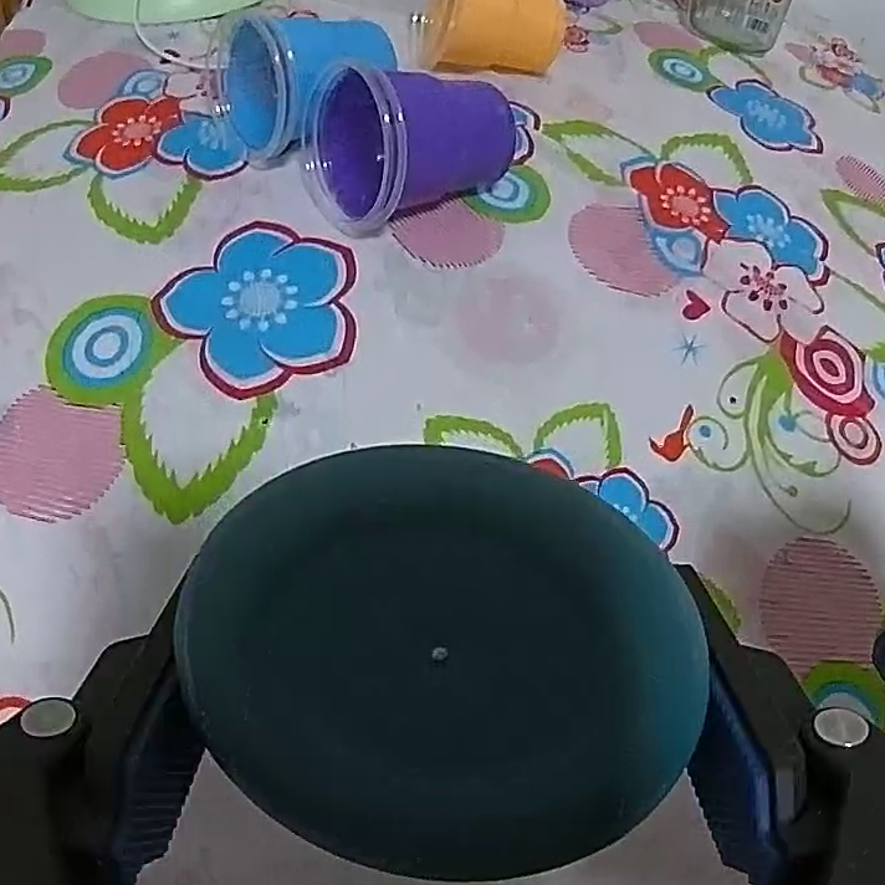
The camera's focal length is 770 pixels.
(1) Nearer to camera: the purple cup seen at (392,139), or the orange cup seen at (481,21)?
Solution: Looks like the purple cup.
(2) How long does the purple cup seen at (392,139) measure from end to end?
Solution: About 0.097 m.
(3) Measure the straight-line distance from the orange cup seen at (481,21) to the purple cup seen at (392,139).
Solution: About 0.161 m apart.
